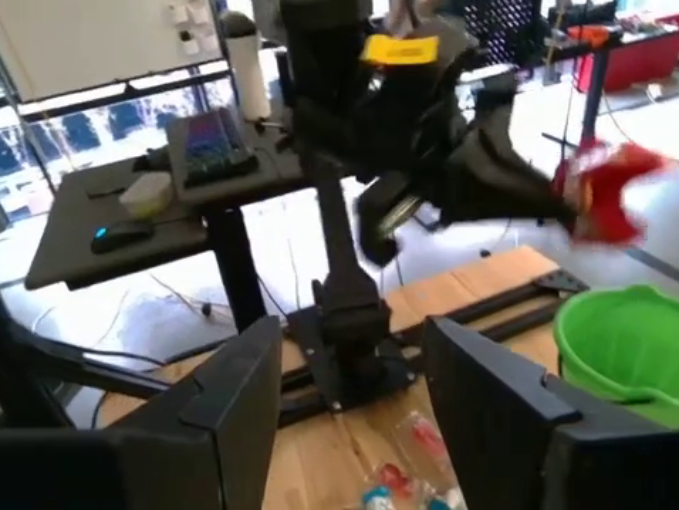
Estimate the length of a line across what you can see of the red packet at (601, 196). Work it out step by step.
Real span ≈ 5.3 cm
Opposite edges: (586, 241), (620, 143)
Span in pixels = √((620 - 586)² + (241 - 143)²) = 104 px
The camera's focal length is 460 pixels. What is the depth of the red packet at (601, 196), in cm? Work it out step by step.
Distance from the camera = focal length × real span / span in pixels = 460 × 5.3 / 104 = 23.4 cm
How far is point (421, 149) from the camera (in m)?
0.29
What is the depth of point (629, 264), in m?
2.08
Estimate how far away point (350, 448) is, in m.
0.56
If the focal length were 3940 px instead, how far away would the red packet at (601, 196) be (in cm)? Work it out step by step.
Distance from the camera = focal length × real span / span in pixels = 3940 × 5.3 / 104 = 200.8 cm
